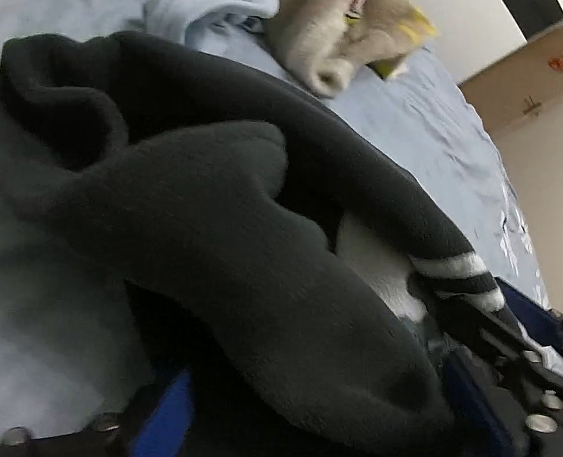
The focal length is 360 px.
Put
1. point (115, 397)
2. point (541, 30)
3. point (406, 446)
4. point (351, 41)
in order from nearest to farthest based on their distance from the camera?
point (406, 446) < point (115, 397) < point (351, 41) < point (541, 30)

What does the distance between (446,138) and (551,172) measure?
229.8 cm

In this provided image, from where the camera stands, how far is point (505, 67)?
8.914 ft

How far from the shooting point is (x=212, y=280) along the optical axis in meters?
0.087

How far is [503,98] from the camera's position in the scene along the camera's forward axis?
2.679 meters

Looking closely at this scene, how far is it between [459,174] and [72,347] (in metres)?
0.611

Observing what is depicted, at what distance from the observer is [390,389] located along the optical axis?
9.2 centimetres

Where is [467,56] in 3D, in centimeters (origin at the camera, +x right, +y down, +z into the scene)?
(93.8, -92.6, 150.5)

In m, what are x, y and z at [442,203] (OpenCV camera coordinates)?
(0.227, -0.038, 0.463)

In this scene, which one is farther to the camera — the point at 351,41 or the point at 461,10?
the point at 461,10

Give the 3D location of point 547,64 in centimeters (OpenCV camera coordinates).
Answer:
(241.1, -161.2, 234.5)

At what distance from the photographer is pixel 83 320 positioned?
0.138 meters

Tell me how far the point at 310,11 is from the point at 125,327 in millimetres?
311

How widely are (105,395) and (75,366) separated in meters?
0.018

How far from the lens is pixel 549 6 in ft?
3.718

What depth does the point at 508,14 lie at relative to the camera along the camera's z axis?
1.259 m

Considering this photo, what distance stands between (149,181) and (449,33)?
1.883 meters

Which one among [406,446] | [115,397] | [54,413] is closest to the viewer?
[406,446]

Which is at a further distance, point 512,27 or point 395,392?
point 512,27

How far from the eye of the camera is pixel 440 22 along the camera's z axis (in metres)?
1.403

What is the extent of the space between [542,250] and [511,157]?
0.977 m

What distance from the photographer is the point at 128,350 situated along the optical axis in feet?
0.479
